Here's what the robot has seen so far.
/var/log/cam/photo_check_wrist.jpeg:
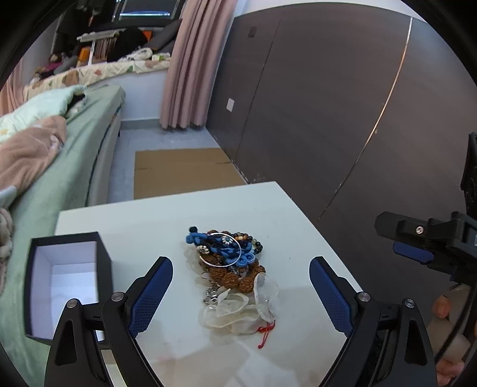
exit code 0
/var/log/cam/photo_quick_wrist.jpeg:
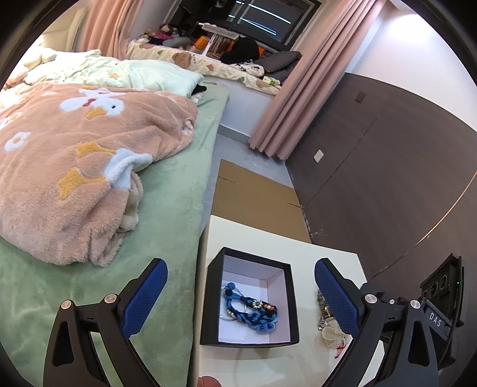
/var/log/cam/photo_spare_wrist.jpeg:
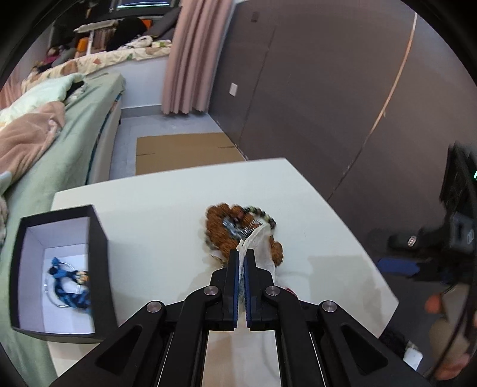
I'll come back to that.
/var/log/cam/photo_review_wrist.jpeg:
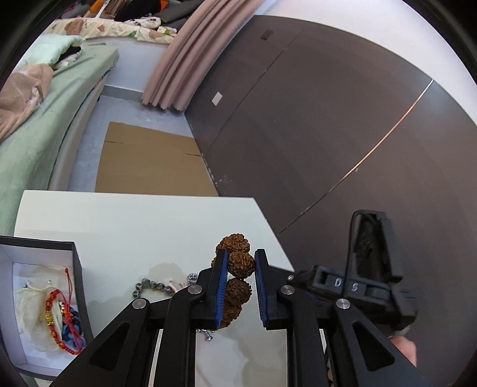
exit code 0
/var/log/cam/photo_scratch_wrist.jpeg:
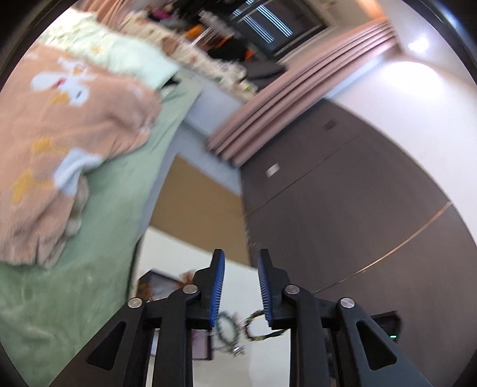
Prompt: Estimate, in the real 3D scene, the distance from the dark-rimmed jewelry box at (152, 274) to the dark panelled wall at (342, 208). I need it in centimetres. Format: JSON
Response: {"estimate_cm": 93.3}

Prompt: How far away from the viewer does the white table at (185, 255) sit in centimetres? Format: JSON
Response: {"estimate_cm": 33.3}

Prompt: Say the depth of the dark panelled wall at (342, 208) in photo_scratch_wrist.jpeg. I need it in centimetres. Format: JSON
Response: {"estimate_cm": 86.5}

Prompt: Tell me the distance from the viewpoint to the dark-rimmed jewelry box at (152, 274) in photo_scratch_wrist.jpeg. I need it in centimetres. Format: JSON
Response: {"estimate_cm": 21.1}

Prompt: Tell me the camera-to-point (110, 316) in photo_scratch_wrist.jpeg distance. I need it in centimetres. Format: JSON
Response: {"estimate_cm": 17.0}

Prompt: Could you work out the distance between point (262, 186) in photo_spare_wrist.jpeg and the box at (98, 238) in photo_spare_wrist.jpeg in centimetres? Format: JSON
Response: {"estimate_cm": 24.1}

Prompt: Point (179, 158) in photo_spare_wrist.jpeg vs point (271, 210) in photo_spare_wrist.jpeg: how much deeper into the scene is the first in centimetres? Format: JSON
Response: {"estimate_cm": 76.1}

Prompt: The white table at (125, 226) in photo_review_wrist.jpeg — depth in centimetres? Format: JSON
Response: {"estimate_cm": 20.0}

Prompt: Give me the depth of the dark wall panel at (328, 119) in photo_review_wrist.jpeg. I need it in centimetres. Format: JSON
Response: {"estimate_cm": 60.5}

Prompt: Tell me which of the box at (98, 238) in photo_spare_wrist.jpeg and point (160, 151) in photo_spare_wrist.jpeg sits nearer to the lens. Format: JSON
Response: {"estimate": "box at (98, 238) in photo_spare_wrist.jpeg"}

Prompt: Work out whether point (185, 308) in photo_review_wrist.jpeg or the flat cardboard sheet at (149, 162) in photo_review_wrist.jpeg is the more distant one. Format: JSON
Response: {"estimate": "flat cardboard sheet at (149, 162) in photo_review_wrist.jpeg"}

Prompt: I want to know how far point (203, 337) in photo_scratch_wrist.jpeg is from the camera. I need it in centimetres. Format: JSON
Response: {"estimate_cm": 21.3}

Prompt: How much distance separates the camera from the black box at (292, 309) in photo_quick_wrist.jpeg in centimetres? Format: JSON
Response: {"estimate_cm": 20.0}

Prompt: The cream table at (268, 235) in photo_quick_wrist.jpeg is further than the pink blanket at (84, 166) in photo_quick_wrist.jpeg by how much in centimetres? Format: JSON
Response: {"estimate_cm": 18.7}

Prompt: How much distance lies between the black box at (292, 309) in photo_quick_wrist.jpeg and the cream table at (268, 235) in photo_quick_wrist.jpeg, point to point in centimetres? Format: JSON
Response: {"estimate_cm": 17.0}

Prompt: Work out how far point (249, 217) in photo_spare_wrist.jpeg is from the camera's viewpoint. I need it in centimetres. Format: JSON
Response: {"estimate_cm": 22.0}

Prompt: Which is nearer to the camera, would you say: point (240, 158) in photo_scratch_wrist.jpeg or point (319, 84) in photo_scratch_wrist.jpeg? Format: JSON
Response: {"estimate": "point (319, 84) in photo_scratch_wrist.jpeg"}

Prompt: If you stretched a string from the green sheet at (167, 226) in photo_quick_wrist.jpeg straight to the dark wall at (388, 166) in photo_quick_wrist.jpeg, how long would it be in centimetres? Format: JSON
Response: {"estimate_cm": 102.2}

